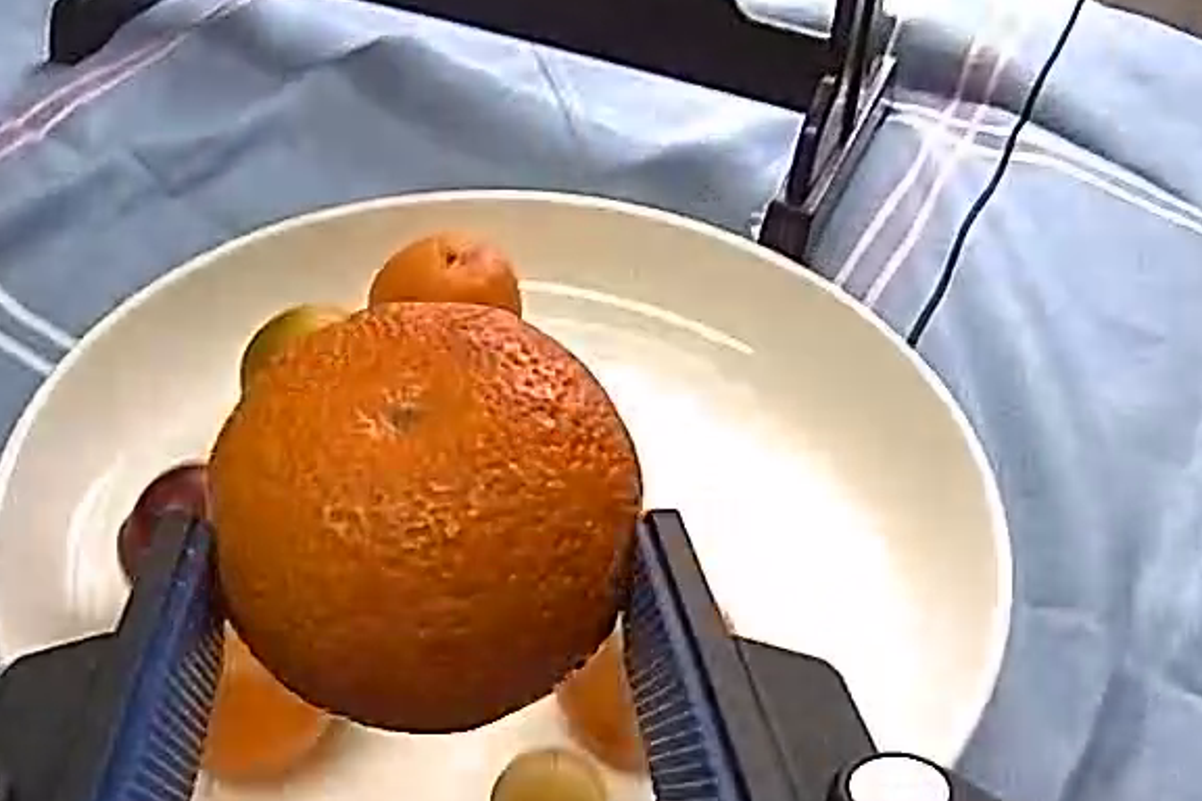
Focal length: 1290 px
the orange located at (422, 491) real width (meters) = 0.040
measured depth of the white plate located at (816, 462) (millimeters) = 346
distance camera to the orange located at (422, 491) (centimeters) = 11.2
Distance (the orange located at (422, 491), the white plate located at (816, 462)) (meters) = 0.262
